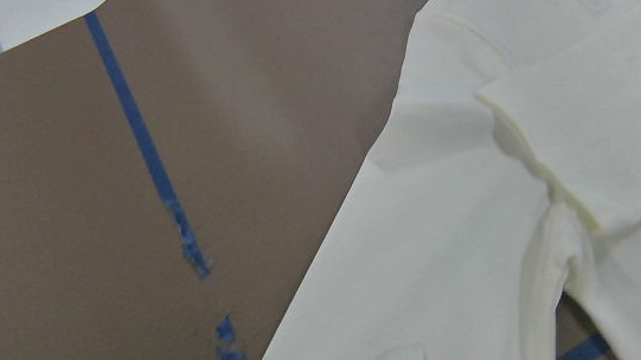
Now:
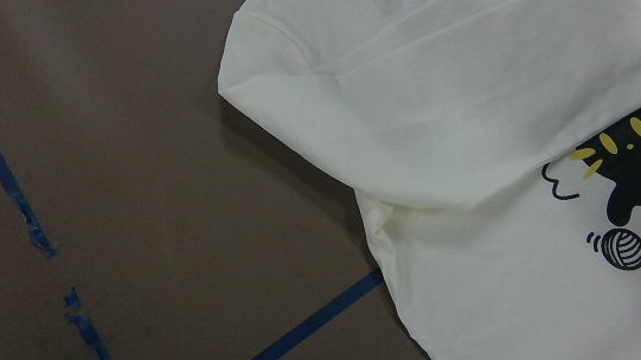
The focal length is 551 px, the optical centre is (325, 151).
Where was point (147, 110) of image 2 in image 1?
[317, 115]
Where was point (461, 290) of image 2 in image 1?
out of view
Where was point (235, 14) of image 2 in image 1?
[416, 15]
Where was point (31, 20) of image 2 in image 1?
[194, 23]
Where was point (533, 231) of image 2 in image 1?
out of view
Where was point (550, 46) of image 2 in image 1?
out of view
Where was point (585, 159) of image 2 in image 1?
out of view
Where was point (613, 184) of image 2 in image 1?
out of view
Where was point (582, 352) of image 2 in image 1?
out of view
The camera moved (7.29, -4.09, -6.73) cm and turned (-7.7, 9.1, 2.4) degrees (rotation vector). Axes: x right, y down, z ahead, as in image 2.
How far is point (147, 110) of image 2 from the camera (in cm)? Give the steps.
Same point in image 1: (317, 115)
Lens distortion: small
Without the rotation = (317, 115) rotated by (7.7, -9.1, -2.4) degrees = (224, 40)
Shift in x = 224 - 147 = 77 px
Pixels from centre = 224 - 325 = -101 px
Depth = (focal length * move right - pixels from centre * move ahead) / shift = (551 * 7.29 - (-101) * (-6.73)) / 77 = (4016.79 - 679.73) / 77 = 3337.06 / 77 = 43.3 cm
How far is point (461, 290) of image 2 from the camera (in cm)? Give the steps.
Same point in image 1: out of view, so can't triangulate
Depth ~ 38.0 cm
